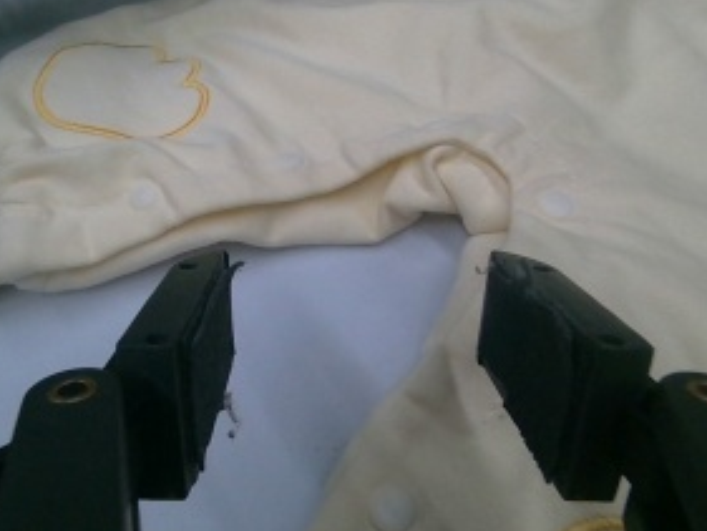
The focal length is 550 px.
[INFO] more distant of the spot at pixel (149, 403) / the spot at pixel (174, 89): the spot at pixel (174, 89)
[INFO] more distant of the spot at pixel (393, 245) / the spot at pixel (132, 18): the spot at pixel (132, 18)
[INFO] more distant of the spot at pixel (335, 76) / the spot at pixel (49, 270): the spot at pixel (335, 76)
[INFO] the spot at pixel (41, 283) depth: 189 mm
